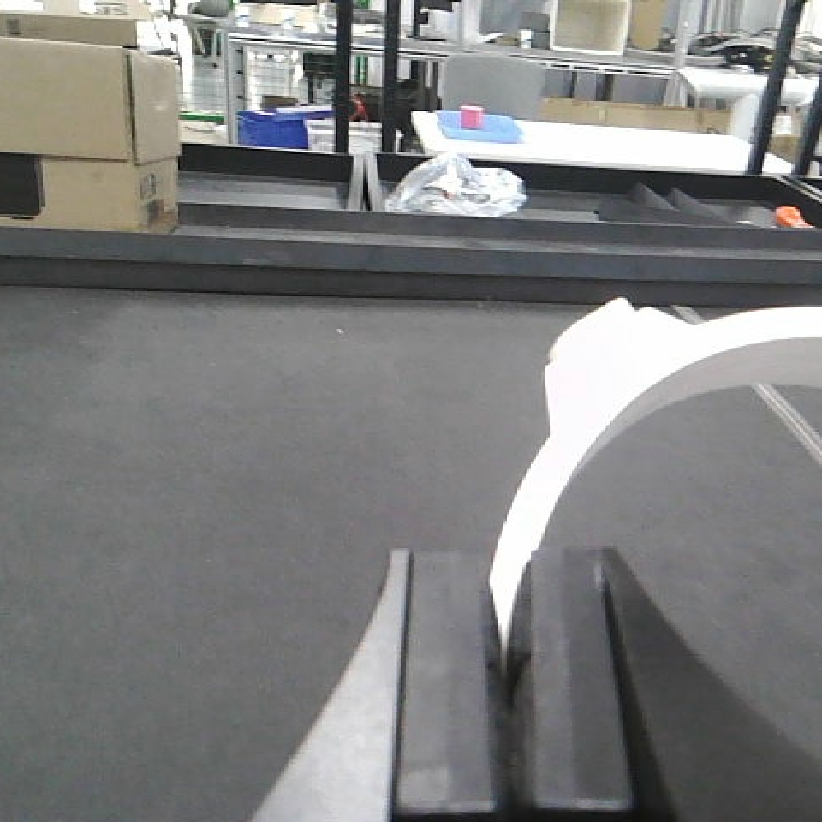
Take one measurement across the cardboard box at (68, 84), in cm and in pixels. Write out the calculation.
True size ≈ 12.8 cm
Opposite edges: (63, 156), (71, 43)
Apparent size = sqrt((71 - 63)^2 + (156 - 43)^2) = 113 px
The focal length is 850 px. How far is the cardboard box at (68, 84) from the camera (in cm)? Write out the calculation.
Depth = focal length * true size / apparent size = 850 * 12.8 / 113 = 96.3 cm
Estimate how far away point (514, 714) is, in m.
0.09
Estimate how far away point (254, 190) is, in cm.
181.9
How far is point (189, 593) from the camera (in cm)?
60.9
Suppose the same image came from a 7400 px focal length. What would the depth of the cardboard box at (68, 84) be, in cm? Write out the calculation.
Depth = focal length * true size / apparent size = 7400 * 12.8 / 113 = 838.2 cm
